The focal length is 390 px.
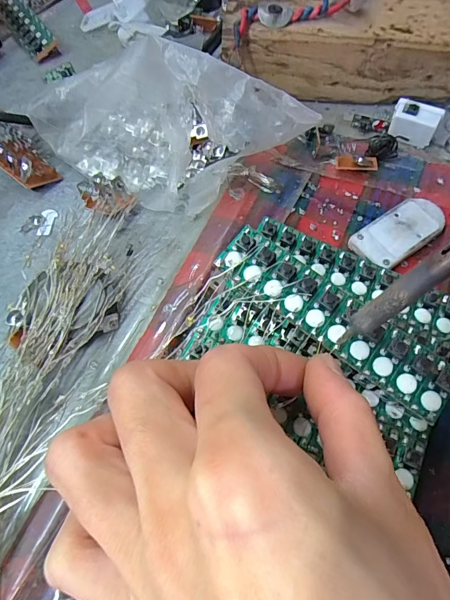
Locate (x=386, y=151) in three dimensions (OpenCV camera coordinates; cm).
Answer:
(9.1, -8.3, 21.8)

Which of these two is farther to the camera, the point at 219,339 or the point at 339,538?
the point at 219,339

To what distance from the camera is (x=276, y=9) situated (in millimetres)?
219

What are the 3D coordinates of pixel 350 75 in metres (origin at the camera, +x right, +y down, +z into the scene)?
(0.076, -0.135, 0.235)

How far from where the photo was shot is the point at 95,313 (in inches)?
6.56

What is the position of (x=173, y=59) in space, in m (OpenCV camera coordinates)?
(-0.023, -0.108, 0.178)

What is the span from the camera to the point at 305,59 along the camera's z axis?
229mm

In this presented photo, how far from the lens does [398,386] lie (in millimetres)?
131

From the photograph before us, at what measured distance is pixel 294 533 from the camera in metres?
0.064

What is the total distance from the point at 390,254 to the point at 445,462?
9.3 centimetres

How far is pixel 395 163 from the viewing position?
0.723 ft

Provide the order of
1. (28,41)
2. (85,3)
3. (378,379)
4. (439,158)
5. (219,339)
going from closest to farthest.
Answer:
(378,379) < (219,339) < (439,158) < (28,41) < (85,3)

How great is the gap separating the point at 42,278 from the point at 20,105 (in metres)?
0.142

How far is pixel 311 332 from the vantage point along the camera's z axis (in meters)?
0.138

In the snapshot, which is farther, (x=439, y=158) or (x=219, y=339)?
(x=439, y=158)

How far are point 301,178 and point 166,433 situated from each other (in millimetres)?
166

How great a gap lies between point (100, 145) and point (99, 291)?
0.099m

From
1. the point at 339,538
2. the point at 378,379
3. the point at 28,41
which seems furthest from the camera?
the point at 28,41

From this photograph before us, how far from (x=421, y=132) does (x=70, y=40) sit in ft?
0.809

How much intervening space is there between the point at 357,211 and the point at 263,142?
60 millimetres

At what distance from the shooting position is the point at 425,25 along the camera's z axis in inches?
8.92

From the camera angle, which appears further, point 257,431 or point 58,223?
point 58,223

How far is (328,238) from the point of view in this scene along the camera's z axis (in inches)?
7.77
